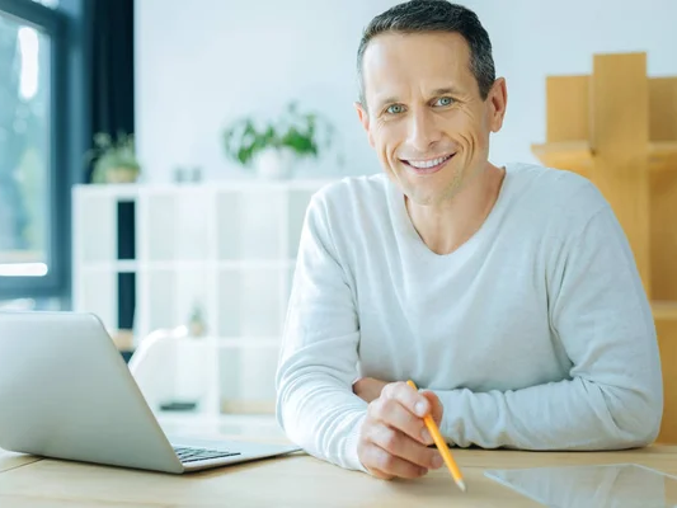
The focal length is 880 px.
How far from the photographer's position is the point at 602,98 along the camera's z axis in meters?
2.18

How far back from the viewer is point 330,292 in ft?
4.80

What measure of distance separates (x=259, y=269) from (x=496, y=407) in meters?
3.47

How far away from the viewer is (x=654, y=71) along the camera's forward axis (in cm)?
447

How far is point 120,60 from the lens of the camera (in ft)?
16.9

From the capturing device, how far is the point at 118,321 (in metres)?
5.12

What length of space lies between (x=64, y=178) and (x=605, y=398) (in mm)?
4208

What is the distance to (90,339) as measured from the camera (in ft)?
3.26

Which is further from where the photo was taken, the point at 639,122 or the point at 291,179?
the point at 291,179

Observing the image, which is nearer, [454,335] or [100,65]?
[454,335]

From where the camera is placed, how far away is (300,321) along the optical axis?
1423mm

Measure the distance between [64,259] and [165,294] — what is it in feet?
2.09

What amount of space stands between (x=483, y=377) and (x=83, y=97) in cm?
405

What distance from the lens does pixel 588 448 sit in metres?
1.25

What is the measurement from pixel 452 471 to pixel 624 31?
4.20m

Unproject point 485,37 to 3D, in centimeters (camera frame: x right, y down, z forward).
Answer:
(24, -35, 143)

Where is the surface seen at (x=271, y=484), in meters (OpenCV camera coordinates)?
(-0.08, 0.26, 1.01)

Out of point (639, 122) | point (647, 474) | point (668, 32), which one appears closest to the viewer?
point (647, 474)

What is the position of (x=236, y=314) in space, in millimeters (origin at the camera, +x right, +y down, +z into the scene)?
(-540, 321, 4685)

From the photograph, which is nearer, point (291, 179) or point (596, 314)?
point (596, 314)

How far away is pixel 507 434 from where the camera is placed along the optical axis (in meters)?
1.23

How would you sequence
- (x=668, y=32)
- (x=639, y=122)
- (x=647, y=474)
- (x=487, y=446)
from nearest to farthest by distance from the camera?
(x=647, y=474)
(x=487, y=446)
(x=639, y=122)
(x=668, y=32)

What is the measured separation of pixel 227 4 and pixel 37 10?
1.05m
